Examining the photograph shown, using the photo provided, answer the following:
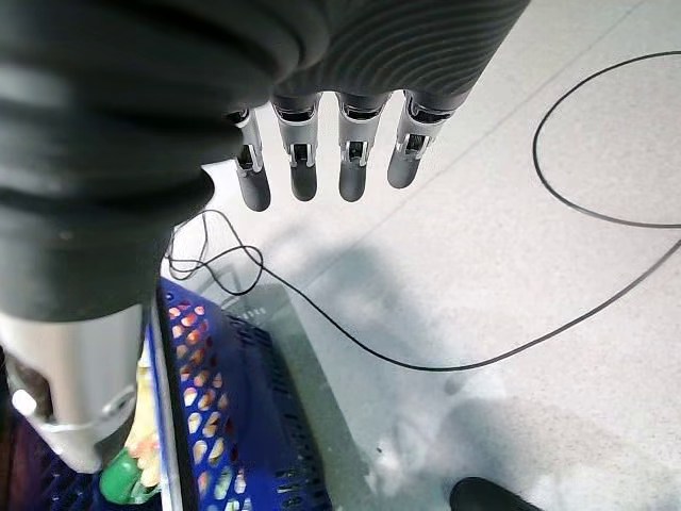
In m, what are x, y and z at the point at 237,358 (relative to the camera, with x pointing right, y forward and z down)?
(-0.124, 0.473, 0.119)

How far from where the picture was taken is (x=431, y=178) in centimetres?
69.7

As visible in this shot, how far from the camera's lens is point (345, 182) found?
183 mm

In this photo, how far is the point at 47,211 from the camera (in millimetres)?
46

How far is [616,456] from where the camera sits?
420mm

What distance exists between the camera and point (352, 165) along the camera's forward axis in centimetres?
16.7

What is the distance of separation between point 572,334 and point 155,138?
589 millimetres

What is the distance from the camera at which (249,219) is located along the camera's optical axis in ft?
3.040

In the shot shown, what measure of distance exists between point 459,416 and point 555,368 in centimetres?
15.2

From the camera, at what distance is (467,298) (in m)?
0.569

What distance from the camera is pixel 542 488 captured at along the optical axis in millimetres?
439

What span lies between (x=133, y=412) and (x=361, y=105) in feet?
0.398

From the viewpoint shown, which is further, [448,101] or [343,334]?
[343,334]

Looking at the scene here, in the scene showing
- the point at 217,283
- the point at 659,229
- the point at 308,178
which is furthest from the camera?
the point at 217,283

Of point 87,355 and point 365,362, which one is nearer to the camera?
point 87,355

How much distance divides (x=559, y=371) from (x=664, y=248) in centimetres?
23.0

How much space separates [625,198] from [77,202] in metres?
0.698

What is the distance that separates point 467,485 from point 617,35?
0.844 meters

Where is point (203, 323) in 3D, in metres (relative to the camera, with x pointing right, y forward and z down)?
(-0.161, 0.443, 0.065)

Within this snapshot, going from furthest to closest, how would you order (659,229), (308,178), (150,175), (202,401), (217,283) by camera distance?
(217,283) → (659,229) → (202,401) → (308,178) → (150,175)

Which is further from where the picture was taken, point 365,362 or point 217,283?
point 217,283

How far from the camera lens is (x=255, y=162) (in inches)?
5.86

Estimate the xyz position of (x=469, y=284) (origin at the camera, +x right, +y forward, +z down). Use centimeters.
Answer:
(24.7, 57.7, 1.9)
